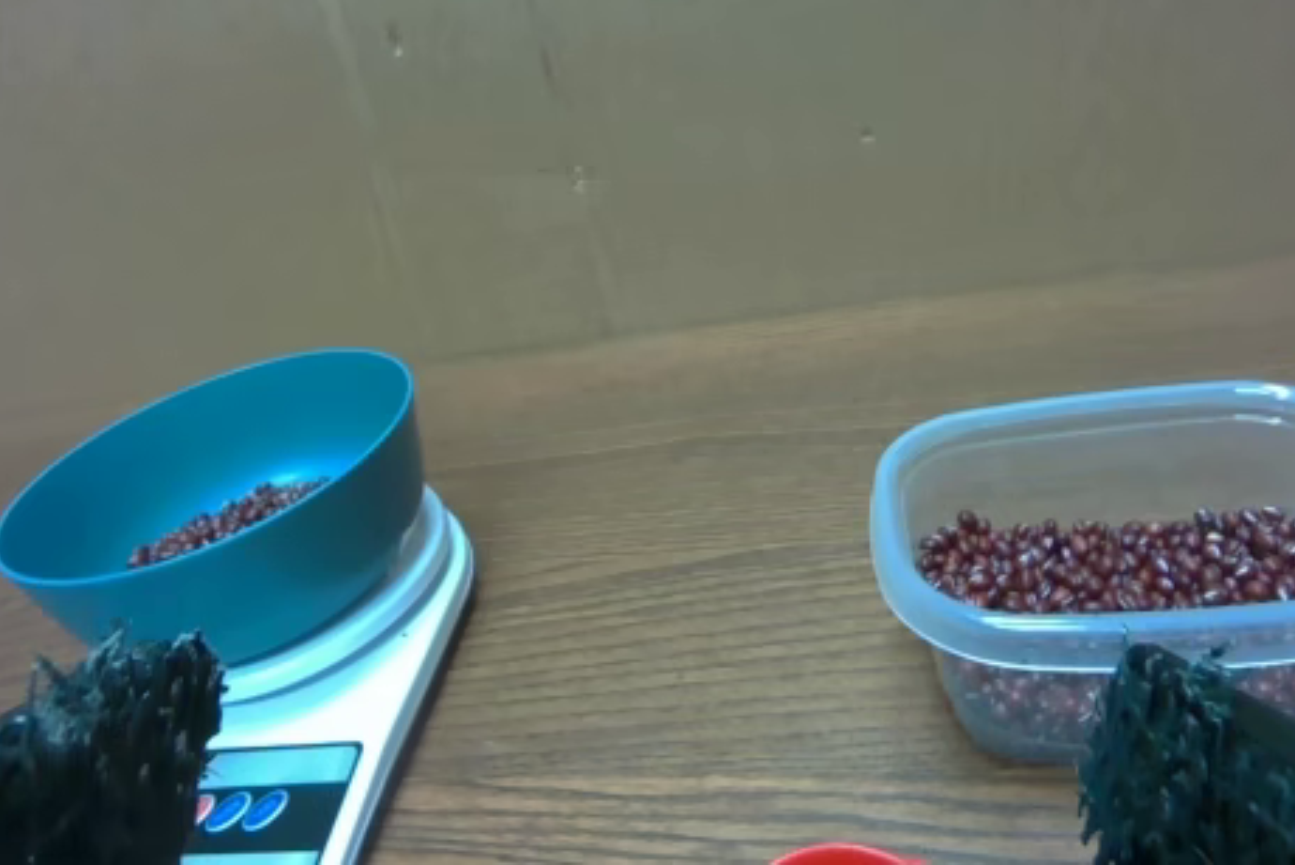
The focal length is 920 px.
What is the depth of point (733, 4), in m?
0.553
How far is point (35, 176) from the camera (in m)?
0.671
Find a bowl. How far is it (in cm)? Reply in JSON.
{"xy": [308, 415], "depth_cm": 44.9}
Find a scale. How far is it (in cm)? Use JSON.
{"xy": [325, 700], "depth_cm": 34.4}
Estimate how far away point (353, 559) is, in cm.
34.7
